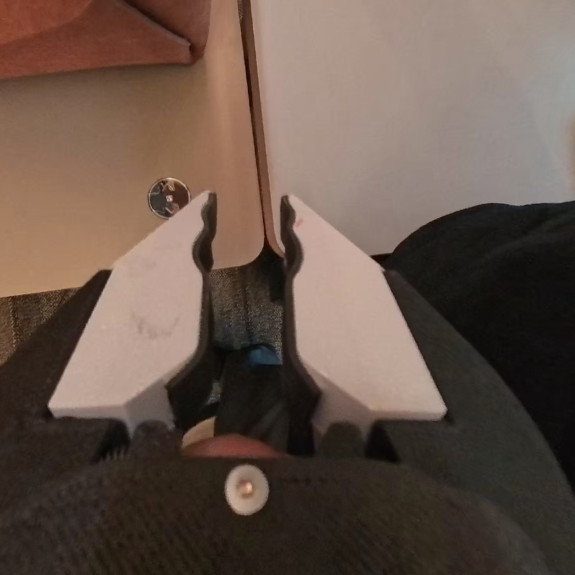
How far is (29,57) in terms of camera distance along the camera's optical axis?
0.20m

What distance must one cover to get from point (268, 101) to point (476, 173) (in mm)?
183

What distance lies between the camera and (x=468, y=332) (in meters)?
0.18

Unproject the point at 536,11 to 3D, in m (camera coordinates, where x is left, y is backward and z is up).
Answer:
(-0.211, -0.306, 0.238)

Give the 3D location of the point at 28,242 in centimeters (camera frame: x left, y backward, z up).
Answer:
(20.5, -26.7, 3.6)

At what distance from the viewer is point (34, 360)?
0.07m

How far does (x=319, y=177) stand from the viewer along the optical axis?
28.0 centimetres

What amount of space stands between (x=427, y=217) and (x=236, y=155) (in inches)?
6.52

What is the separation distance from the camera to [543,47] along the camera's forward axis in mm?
312

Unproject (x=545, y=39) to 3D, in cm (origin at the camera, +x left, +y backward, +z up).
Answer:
(-22.0, -31.1, 21.5)

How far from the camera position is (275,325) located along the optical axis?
1102 mm

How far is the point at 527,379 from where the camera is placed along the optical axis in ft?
0.50

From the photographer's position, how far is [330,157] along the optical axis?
27.9cm

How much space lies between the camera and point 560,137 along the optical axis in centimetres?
32.7

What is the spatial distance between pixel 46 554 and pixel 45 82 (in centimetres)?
32.6

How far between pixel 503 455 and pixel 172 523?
51 mm
